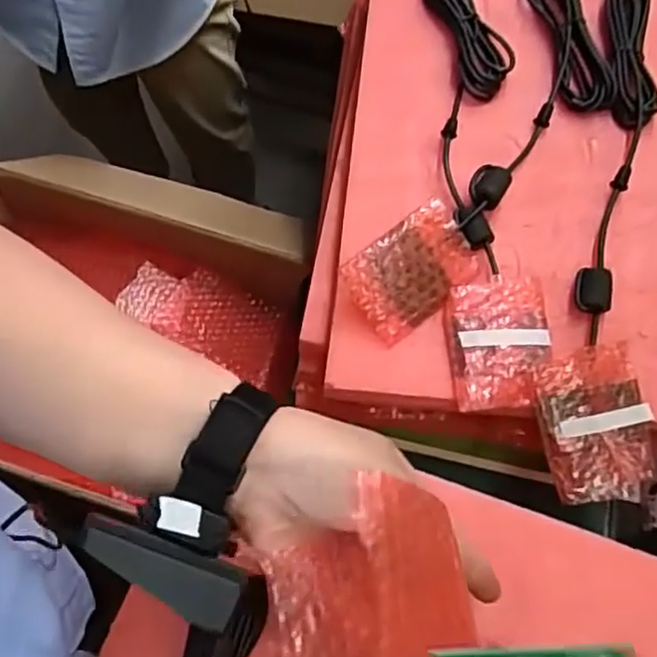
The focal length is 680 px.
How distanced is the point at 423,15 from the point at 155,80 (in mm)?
491

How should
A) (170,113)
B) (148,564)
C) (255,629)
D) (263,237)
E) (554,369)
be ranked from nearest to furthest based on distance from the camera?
(148,564) → (255,629) → (554,369) → (263,237) → (170,113)

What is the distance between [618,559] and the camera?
406 mm

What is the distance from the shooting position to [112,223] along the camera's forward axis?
0.772m

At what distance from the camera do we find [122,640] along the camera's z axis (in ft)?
1.227

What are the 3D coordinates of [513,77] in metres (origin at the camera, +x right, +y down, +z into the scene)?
(0.154, -0.210, 0.586)

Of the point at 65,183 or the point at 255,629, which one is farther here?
the point at 65,183

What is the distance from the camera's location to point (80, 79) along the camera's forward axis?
33.33 inches

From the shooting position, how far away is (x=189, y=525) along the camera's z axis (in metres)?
0.267

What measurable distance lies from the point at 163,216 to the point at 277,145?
0.890m

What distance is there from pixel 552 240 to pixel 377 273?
0.144 m

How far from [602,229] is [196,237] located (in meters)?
0.427

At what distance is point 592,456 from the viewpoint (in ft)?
1.576

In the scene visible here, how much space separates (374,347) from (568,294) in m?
0.150

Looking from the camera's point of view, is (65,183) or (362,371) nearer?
(362,371)

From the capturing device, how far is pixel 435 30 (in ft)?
2.015

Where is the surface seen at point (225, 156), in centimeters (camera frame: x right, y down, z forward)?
(-17.6, -29.3, 115.2)

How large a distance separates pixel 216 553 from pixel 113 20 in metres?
0.730

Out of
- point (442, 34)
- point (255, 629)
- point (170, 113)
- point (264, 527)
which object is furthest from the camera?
point (170, 113)

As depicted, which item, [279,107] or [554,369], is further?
[279,107]

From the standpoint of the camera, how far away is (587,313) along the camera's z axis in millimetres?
510

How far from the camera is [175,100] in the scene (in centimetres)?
101.8

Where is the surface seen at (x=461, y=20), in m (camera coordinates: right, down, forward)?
(0.113, -0.262, 0.595)
